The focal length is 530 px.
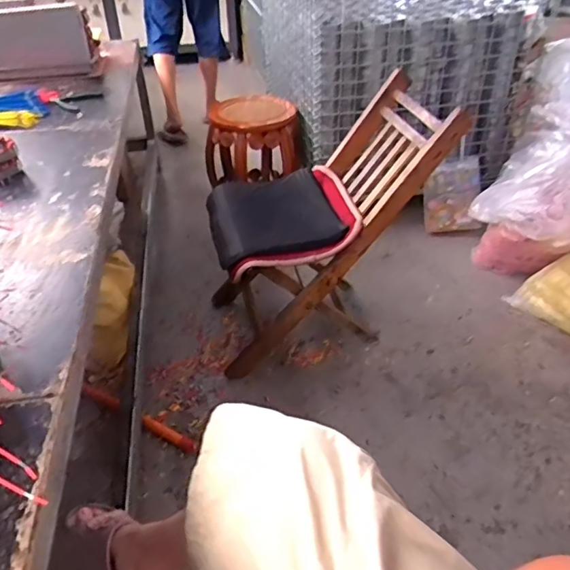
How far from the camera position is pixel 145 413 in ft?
4.164

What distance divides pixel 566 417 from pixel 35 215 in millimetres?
1256

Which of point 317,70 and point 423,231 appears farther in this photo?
point 423,231

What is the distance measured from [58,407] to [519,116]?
161.7 cm

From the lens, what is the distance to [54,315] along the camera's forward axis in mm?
736

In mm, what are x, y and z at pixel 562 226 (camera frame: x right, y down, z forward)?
(710, -149, 1347)

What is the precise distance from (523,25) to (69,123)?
4.354ft

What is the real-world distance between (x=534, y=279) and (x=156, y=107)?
70.53 inches

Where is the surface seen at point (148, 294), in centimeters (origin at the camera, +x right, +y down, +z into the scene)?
(-43.0, 2.9, 166.4)

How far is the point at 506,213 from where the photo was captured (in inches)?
54.86

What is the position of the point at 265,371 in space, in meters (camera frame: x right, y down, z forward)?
(-0.055, 0.245, 1.501)

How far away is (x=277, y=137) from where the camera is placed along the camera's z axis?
5.849ft

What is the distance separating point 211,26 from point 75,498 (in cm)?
207.8

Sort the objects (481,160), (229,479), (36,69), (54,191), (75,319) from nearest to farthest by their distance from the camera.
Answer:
(229,479), (75,319), (54,191), (36,69), (481,160)

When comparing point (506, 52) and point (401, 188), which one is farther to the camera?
point (506, 52)

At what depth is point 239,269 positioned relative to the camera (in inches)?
45.39

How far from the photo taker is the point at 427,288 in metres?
1.608

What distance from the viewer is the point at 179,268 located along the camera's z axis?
1.616 m

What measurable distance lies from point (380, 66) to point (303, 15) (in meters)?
0.281

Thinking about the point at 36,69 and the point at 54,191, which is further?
the point at 36,69

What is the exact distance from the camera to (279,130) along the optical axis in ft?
5.774

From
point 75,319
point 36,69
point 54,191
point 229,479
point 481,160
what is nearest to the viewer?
point 229,479

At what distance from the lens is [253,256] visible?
1.138 meters
